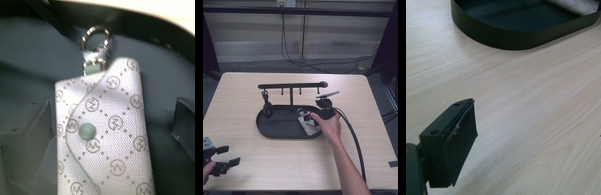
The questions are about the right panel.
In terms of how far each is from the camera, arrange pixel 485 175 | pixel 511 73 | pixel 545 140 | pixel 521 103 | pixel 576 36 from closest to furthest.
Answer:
pixel 485 175
pixel 545 140
pixel 521 103
pixel 511 73
pixel 576 36

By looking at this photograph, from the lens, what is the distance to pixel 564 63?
23.3 cm

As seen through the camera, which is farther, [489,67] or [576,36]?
[576,36]

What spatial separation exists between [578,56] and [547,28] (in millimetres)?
64

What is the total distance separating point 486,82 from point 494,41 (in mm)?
59

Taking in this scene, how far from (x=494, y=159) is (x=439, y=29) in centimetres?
17.5

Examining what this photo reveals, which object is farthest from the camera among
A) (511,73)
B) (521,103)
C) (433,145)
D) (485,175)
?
(511,73)

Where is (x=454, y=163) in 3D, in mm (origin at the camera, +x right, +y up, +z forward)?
(-20, -27, 74)

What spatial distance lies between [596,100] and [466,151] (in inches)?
6.94

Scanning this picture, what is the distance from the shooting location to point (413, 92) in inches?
6.87

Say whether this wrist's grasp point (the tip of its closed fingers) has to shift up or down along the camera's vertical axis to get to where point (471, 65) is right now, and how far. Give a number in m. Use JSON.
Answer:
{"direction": "up", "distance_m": 0.044}

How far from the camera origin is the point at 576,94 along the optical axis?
0.204 metres

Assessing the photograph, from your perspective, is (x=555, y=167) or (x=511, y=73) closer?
(x=555, y=167)

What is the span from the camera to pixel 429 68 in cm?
19.3

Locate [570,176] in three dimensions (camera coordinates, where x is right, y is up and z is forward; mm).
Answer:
(59, -69, 148)

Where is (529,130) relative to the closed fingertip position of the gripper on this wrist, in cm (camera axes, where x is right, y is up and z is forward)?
(0.4, -2.4, 5.7)

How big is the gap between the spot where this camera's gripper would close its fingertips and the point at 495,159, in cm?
6.5

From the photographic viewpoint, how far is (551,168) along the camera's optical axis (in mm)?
150

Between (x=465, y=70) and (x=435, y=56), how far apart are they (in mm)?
37

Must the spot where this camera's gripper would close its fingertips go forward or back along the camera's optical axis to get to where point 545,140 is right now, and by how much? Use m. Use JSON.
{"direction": "forward", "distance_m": 0.053}

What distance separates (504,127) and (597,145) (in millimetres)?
96

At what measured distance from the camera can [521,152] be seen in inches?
6.11

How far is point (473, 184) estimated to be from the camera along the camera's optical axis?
137mm

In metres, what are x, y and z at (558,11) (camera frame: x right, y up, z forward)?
(0.100, 0.158, 0.311)

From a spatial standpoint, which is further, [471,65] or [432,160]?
[471,65]

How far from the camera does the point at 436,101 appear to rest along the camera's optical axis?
173 millimetres

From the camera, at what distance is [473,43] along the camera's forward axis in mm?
226
